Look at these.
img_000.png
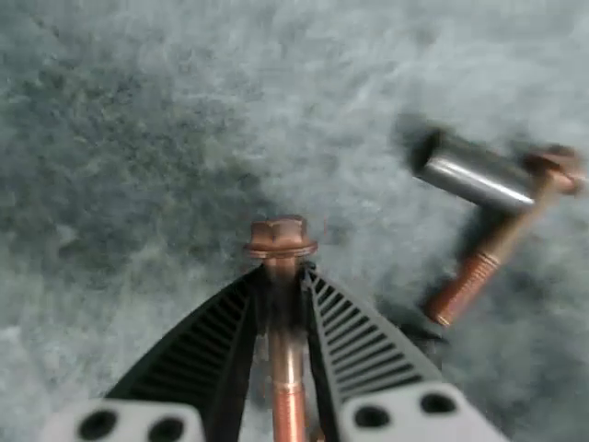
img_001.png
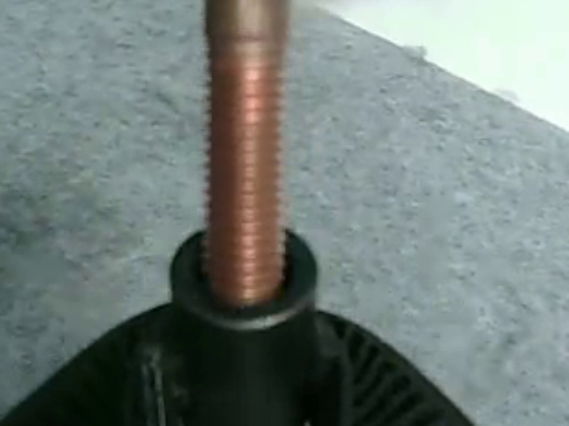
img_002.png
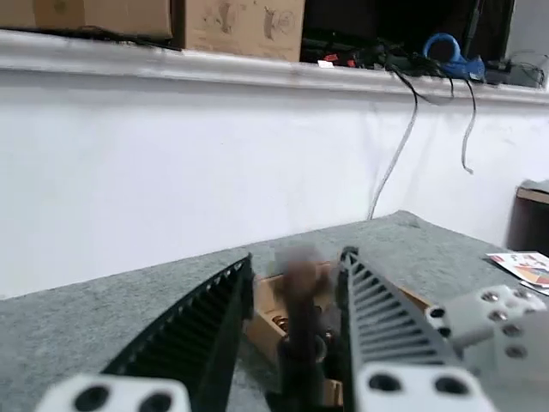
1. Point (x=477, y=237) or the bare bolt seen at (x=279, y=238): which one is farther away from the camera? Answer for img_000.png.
Looks like point (x=477, y=237).
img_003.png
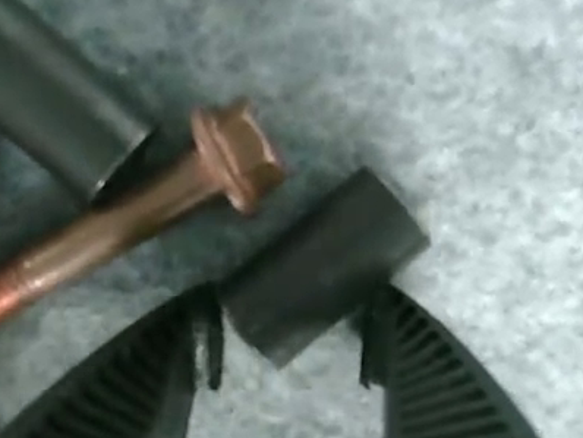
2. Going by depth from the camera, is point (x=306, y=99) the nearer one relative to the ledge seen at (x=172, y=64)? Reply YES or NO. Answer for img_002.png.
NO
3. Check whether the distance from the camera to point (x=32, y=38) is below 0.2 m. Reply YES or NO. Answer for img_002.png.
NO
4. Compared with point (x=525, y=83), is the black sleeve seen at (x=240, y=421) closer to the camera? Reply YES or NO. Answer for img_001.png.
YES
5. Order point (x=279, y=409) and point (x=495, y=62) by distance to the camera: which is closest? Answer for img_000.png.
Point (x=279, y=409) is nearer.
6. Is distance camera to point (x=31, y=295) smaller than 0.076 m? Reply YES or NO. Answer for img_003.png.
NO
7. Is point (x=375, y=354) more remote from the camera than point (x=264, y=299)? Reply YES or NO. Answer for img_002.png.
NO
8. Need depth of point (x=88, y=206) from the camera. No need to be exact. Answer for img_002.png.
That's 0.44 m.
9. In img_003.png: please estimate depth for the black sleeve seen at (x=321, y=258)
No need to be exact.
That's 0.11 m.
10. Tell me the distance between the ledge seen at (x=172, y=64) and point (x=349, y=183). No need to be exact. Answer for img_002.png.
Best guess: 0.37 m.
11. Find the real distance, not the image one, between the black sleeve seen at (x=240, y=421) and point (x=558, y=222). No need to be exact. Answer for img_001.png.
approx 0.33 m
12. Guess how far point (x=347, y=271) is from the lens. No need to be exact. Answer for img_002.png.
Maybe 0.12 m.
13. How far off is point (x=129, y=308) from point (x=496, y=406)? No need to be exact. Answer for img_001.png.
They're about 0.14 m apart.
